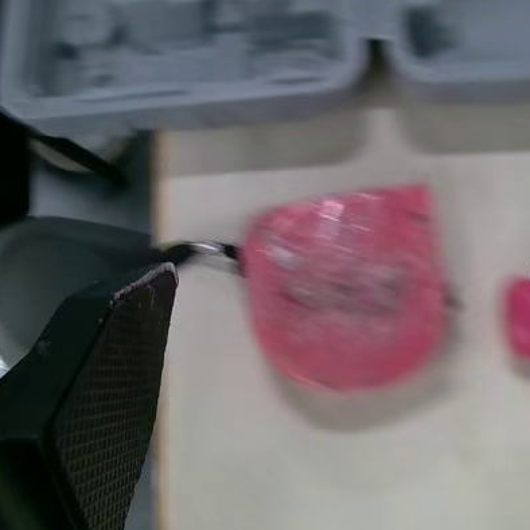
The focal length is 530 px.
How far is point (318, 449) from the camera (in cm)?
15.1
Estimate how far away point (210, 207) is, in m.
0.17
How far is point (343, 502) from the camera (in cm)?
14.7
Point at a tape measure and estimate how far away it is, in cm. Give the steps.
Location: (343, 289)
Opposite edges: (293, 202), (325, 389)
Apparent span = √((325 - 293)² + (389 - 202)²) = 190 px
Actual span ≈ 5.5 cm
Distance from the camera = focal length · actual span / apparent span = 530 · 5.5 / 190 = 15.3 cm
